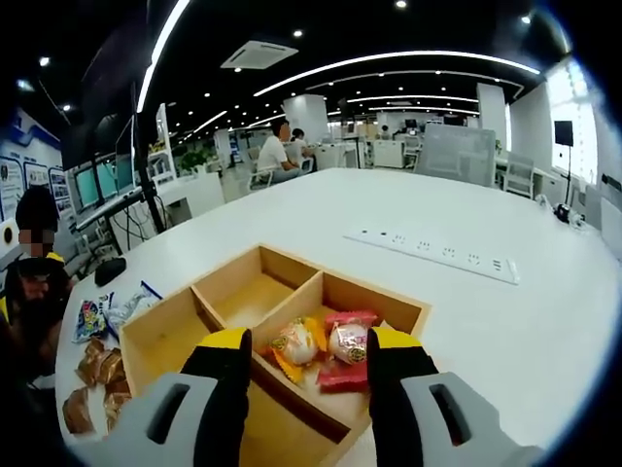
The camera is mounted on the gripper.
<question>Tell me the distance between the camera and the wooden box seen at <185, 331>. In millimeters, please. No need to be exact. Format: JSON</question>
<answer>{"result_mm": 176}</answer>
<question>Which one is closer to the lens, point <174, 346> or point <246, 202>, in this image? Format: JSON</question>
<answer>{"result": "point <174, 346>"}</answer>
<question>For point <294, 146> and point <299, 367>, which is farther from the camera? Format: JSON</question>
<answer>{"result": "point <294, 146>"}</answer>
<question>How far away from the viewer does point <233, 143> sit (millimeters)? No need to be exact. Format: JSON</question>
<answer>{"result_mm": 4723}</answer>
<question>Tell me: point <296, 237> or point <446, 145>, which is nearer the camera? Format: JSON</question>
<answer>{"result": "point <296, 237>"}</answer>
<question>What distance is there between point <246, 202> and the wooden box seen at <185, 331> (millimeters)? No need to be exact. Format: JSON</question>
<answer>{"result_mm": 491}</answer>
